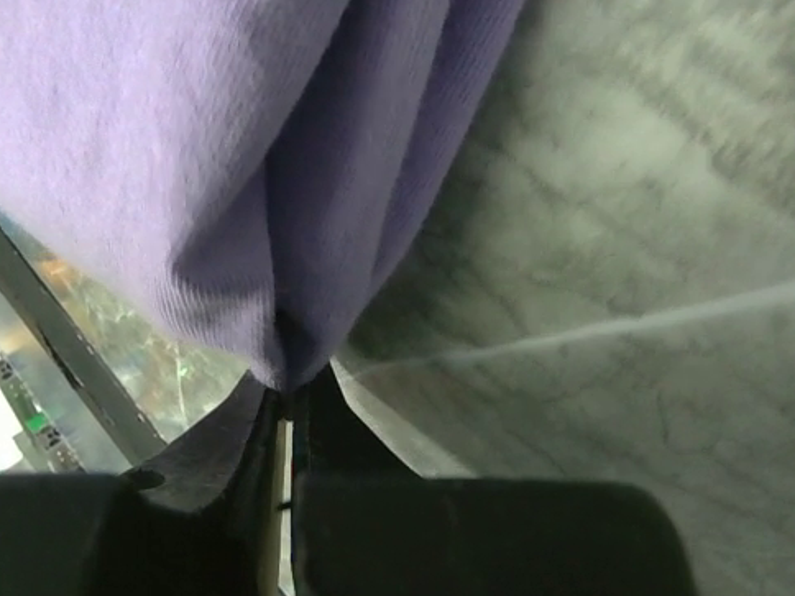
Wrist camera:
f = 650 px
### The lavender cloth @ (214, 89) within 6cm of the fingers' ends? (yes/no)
No.

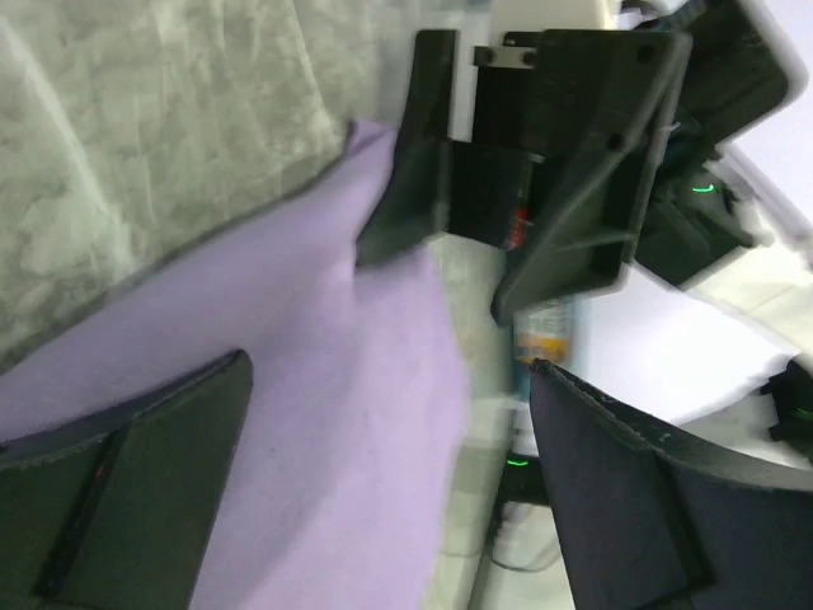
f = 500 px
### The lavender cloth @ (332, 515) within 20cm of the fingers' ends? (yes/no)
Yes.

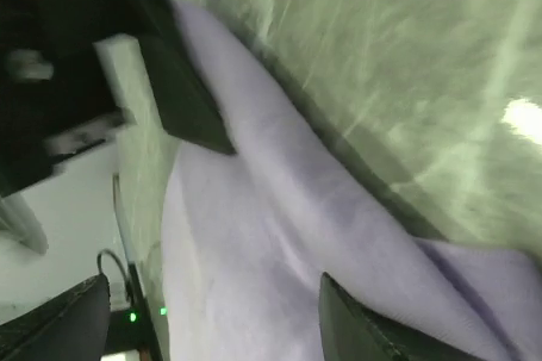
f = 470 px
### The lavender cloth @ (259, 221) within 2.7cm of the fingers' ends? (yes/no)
No.

